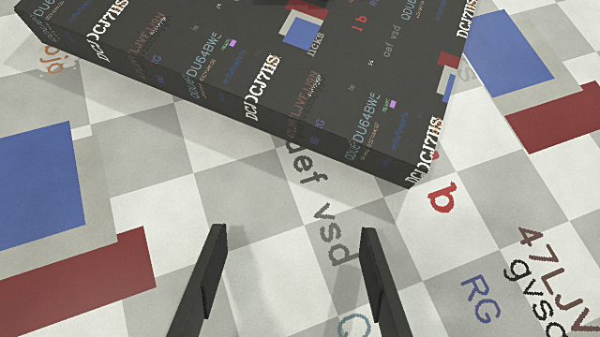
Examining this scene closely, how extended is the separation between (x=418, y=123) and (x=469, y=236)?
0.215 ft

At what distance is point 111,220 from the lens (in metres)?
0.17

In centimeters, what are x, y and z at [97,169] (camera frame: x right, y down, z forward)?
(-10.5, 0.1, 18.3)

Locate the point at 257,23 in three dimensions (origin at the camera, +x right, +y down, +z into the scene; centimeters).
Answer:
(-2.3, -8.0, 19.3)

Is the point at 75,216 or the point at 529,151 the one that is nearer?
the point at 75,216

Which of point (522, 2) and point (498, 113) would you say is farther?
point (522, 2)

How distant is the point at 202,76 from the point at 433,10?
0.14m

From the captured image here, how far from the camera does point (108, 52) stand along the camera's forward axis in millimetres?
187

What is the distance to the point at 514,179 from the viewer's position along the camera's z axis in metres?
0.20

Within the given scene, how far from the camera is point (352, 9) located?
0.662 ft

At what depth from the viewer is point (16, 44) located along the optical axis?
0.683 ft

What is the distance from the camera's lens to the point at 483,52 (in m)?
0.23

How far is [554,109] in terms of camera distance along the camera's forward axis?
0.712 feet

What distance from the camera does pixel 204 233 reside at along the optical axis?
175mm

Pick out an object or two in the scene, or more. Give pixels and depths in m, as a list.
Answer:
- book [286,65]: 0.184 m

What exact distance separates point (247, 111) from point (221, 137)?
2.2 centimetres

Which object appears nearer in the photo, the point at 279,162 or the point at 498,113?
the point at 279,162

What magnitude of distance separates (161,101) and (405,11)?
150 millimetres
